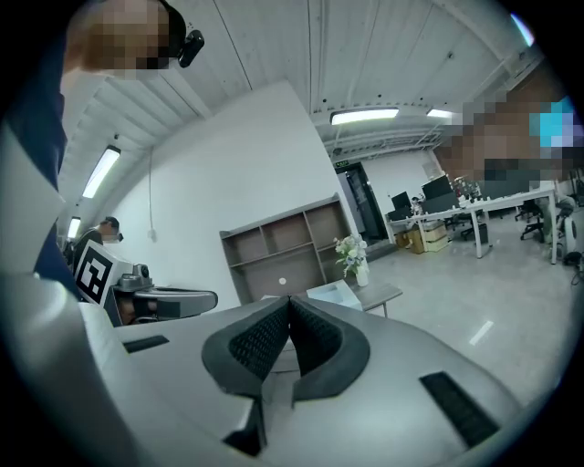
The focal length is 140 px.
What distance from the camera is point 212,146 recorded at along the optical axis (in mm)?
1147

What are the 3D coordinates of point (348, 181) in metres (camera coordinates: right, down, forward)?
(1.735, -1.561, 4.038)

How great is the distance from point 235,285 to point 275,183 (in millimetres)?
831

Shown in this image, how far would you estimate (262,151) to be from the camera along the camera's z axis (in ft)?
3.58

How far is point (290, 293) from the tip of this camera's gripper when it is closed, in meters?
1.00

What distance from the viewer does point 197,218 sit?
43.61 inches

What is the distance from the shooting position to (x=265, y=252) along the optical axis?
1.05 meters

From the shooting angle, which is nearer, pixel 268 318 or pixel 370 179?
pixel 268 318

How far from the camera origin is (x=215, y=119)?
46.31 inches

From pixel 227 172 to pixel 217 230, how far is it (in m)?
0.52

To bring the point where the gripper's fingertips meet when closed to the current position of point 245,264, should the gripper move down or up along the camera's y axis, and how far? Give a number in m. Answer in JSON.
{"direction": "down", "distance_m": 0.193}

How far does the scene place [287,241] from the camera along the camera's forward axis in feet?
3.41

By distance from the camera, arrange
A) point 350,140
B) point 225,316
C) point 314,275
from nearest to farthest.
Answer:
point 225,316 → point 314,275 → point 350,140

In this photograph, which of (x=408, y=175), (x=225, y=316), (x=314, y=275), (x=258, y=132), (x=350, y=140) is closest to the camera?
(x=225, y=316)

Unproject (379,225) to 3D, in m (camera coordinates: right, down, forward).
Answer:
(2.524, -0.142, 3.661)

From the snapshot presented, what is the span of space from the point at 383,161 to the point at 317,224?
425.6cm

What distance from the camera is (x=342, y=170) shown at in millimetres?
3870

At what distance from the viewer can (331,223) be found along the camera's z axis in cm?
101.8

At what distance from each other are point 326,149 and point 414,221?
264.7 cm

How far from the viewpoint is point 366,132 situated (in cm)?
256.1

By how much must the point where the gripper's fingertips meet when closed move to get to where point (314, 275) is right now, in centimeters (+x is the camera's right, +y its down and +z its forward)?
(16.7, 28.1, 89.5)

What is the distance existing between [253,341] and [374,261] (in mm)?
3909

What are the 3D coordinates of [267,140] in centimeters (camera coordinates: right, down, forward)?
(-22.5, -81.2, 109.6)

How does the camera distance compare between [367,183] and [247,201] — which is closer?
[247,201]

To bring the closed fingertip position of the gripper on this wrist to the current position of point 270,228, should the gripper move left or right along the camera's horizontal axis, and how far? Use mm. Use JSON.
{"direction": "left", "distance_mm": 166}

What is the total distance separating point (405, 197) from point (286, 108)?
3.15m

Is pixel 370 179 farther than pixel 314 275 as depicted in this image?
Yes
